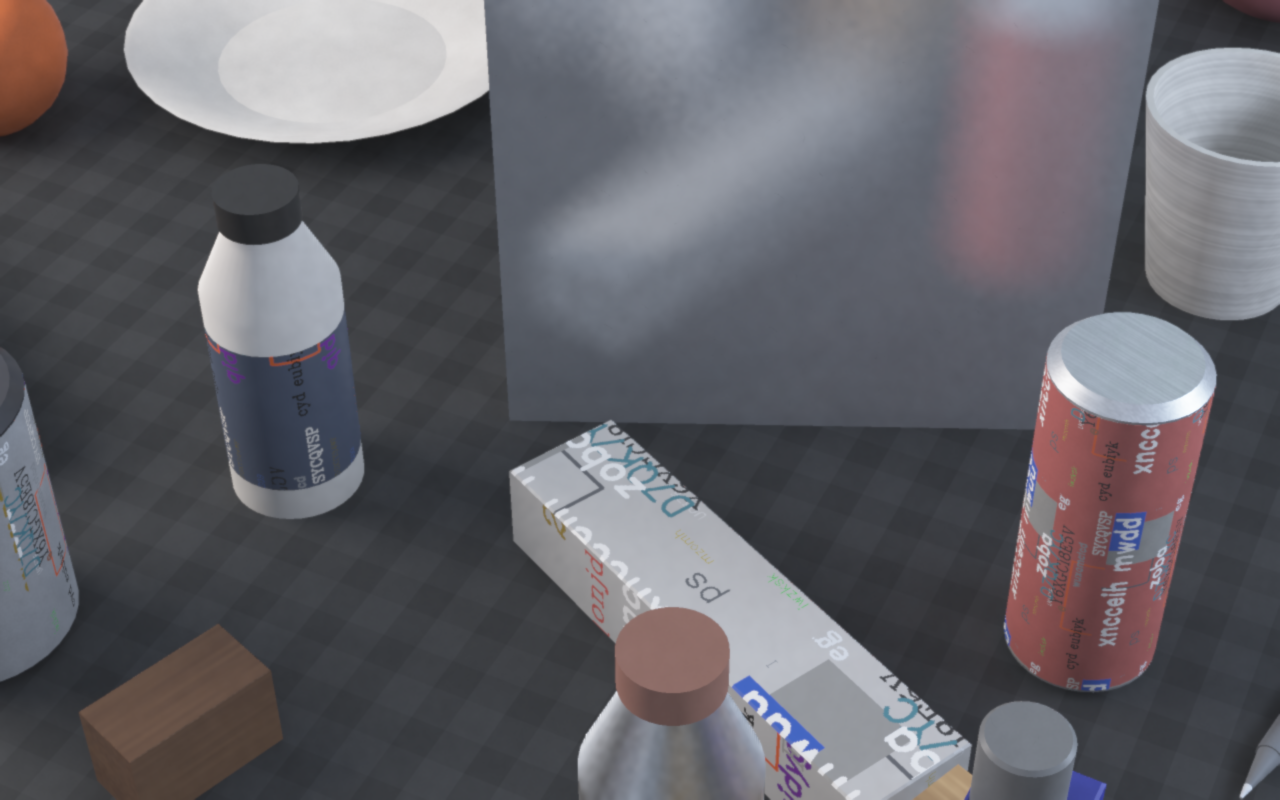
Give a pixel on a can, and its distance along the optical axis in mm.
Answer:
[1106,498], 683 mm

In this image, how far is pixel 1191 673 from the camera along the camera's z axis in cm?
75.6

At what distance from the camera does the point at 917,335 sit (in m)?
0.821

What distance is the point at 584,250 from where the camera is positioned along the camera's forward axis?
79.9cm

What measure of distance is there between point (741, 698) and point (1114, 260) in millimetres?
329

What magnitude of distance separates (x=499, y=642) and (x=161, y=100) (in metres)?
0.359

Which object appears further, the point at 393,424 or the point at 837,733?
the point at 393,424

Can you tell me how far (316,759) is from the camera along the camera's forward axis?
2.392ft

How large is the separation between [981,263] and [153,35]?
1.491 ft

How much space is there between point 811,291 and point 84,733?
0.307 meters

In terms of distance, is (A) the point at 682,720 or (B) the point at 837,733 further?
(B) the point at 837,733

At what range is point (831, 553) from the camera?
0.801m

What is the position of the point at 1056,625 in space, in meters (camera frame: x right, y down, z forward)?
(0.141, 0.077, 0.728)

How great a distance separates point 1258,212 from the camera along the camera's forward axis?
0.853 metres

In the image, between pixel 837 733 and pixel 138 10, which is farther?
pixel 138 10

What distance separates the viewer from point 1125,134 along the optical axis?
0.757 metres

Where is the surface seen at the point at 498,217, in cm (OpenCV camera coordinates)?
(-5.2, -6.7, 79.0)

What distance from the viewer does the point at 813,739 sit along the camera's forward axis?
0.686 metres

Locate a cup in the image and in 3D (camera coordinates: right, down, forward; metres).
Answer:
(1211, 192), at (0.227, -0.082, 0.852)
